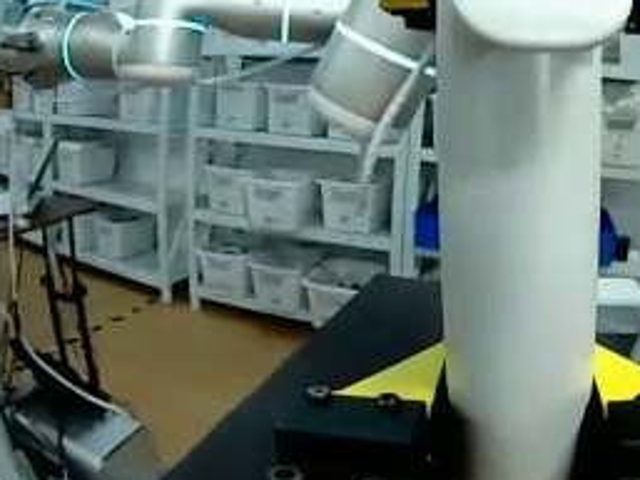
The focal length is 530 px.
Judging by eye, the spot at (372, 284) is 3.6 feet from the camera.
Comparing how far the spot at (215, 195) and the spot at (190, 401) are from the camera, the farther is the spot at (215, 195).
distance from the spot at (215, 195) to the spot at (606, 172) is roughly 6.2 feet
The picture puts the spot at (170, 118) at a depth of 9.1 feet.
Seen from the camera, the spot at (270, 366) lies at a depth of 7.5 feet.
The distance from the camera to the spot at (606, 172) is 6.1 feet.
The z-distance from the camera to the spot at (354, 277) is 8.4 feet.
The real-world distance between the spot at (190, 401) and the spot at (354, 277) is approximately 3.3 feet.
